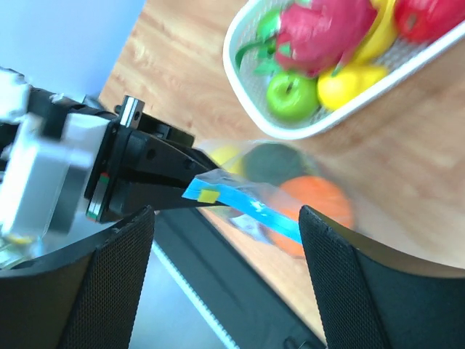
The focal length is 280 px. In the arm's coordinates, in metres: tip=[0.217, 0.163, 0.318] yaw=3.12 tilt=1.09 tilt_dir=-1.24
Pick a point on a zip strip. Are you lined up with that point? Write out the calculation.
Zip strip: at (251, 206)
Where the gripper would land if lowered vertically: (278, 210)
Gap right in the picture: about -0.018 m
Gap up in the picture: about 0.003 m
Picture right, in the arm's axes = (cos(yaw), sin(yaw)) = (cos(3.12), sin(3.12)) = (-1.000, 0.022)
Picture up, in the arm's axes = (-sin(yaw), cos(yaw)) = (-0.022, -1.000)
Move = gap right * picture right + gap up * picture up = -0.018 * (-1.000, 0.022) + 0.003 * (-0.022, -1.000) = (0.018, -0.003) m
Goal = tip + move = (0.217, 0.163) + (0.018, -0.003) = (0.235, 0.160) m
Distance to move = sqrt(0.018^2 + (-0.003)^2) = 0.018 m
Lined up (within 0.02 m)? 0.018 < 0.02, so yes
